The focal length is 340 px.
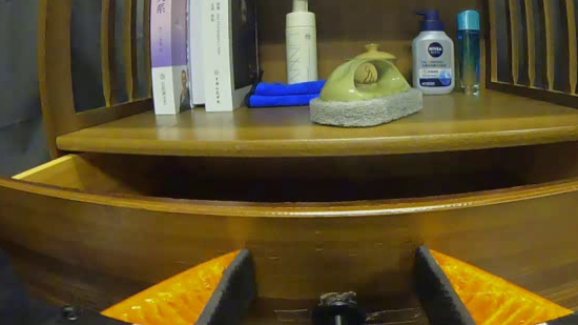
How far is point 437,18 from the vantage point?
16.18 inches

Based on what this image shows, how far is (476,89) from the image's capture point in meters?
0.448

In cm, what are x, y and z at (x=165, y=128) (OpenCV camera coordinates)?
(-11.6, -3.3, 30.6)

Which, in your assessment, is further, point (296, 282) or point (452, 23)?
point (452, 23)

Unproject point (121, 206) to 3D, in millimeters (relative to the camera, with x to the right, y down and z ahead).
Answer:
(-85, 27, 158)

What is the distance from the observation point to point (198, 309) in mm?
105

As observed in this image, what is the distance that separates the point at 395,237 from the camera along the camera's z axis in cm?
14.2

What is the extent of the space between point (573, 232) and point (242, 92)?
0.395 m

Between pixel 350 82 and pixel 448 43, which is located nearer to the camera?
pixel 350 82

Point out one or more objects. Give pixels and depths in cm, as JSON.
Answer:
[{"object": "blue pump", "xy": [433, 54], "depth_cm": 42.5}]

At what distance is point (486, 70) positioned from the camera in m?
0.497

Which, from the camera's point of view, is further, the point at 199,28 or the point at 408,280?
the point at 199,28

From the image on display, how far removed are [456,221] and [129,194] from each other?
0.340m

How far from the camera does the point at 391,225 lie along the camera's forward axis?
0.140 meters

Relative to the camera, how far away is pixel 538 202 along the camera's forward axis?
0.128 meters

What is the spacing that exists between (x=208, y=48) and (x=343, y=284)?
0.332 m

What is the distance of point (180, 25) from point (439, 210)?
37.9 centimetres

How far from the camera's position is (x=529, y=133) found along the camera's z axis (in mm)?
212
